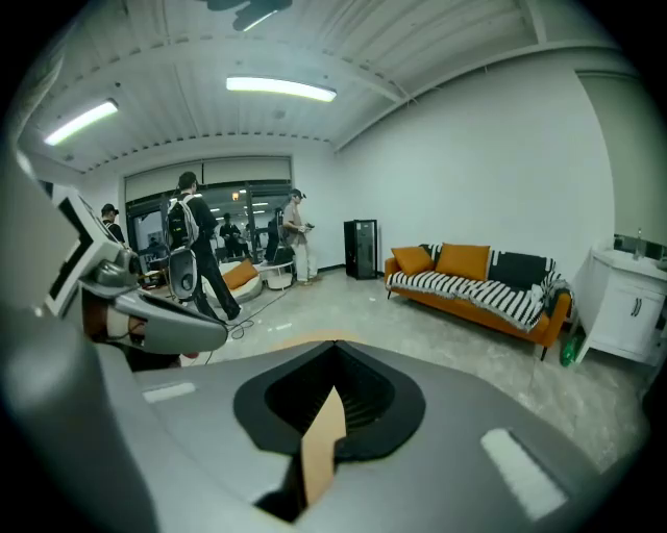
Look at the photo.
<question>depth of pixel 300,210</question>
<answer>10 feet</answer>
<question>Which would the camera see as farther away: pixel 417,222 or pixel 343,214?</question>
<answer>pixel 343,214</answer>
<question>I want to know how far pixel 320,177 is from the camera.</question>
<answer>10 feet</answer>
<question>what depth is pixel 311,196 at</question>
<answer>10 feet</answer>
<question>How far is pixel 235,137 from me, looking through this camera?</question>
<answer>7 feet</answer>
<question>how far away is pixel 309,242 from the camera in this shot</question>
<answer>10 feet</answer>
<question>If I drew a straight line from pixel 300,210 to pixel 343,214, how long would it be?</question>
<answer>3 feet</answer>
